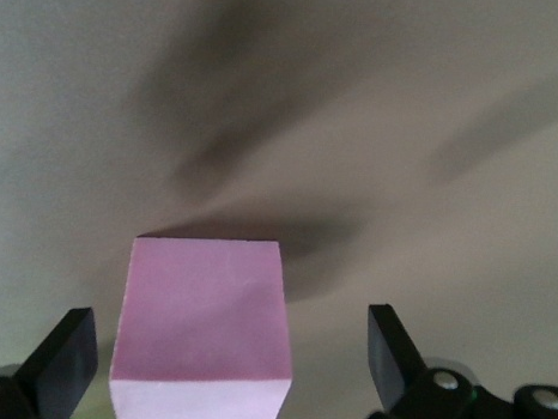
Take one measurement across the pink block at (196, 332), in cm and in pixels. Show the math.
Actual size: about 6.2 cm
Edge pixels: (117, 332), (287, 332)
Apparent size = 287 - 117 = 170 px
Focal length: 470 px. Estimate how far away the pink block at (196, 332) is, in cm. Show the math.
Depth = focal length * actual size / apparent size = 470 * 6.2 / 170 = 17.1 cm
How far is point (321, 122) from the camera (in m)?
0.161
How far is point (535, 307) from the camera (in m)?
0.273
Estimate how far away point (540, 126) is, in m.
0.172
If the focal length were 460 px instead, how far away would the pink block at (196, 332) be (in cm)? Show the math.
Depth = focal length * actual size / apparent size = 460 * 6.2 / 170 = 16.8 cm
